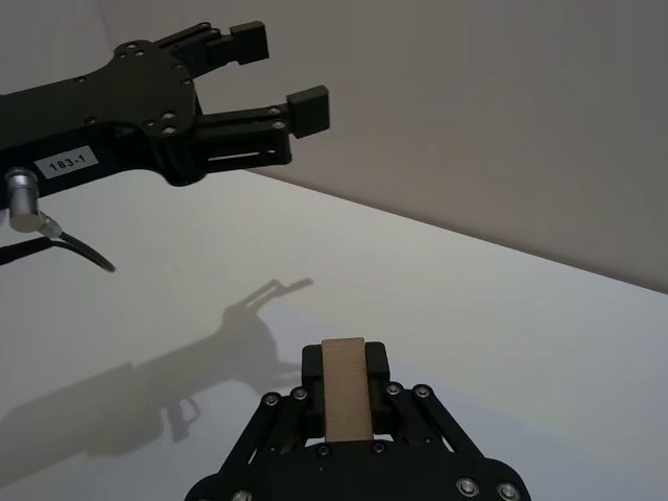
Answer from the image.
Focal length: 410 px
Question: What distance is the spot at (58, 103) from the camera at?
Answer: Somewhere near 16.5cm.

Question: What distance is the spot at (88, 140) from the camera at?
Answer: Somewhere near 16.2cm.

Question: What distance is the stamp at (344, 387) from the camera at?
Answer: Somewhere near 14.8cm.

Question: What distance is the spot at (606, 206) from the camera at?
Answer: Somewhere near 33.7cm.

